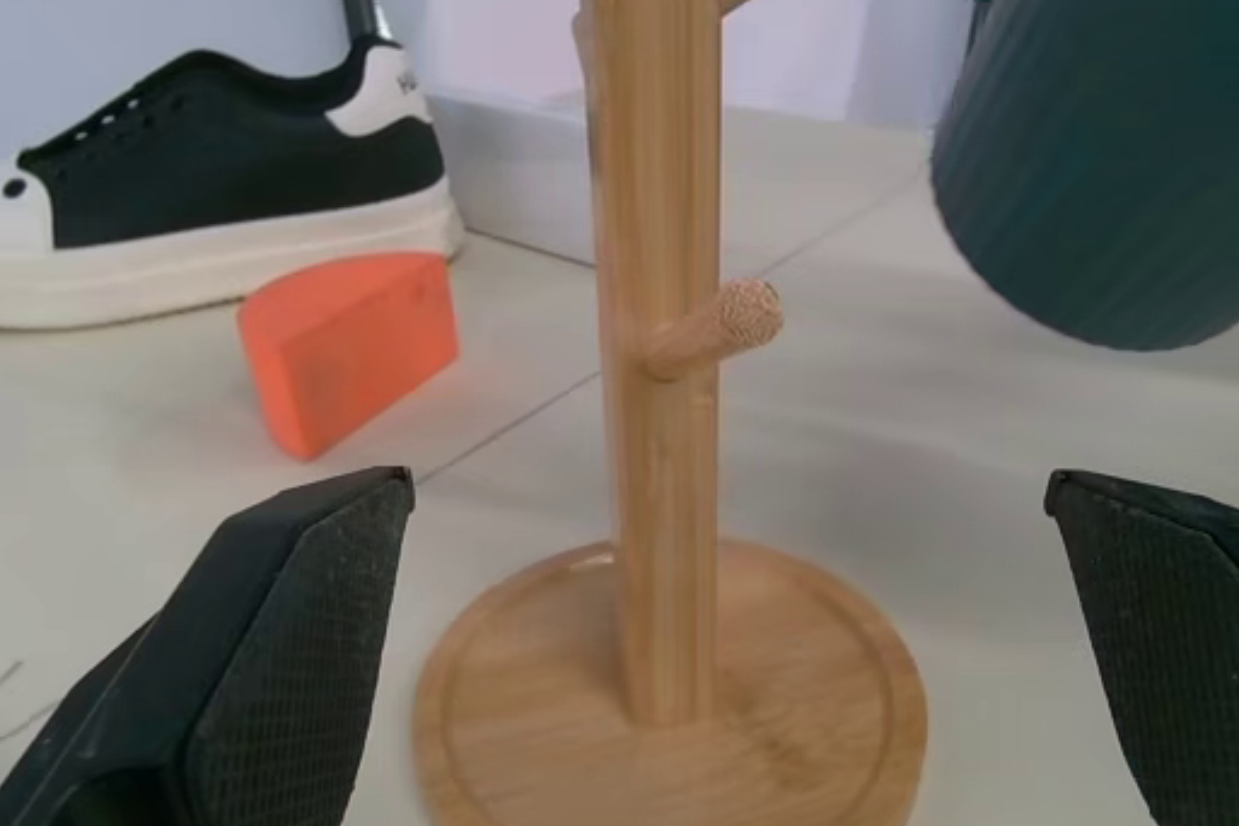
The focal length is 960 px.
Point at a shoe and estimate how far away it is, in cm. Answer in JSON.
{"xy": [129, 233], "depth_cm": 44.6}
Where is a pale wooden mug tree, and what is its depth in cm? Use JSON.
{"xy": [672, 723], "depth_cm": 22.7}
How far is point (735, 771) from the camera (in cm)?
21.6
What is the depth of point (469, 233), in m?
0.557
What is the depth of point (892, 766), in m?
0.215
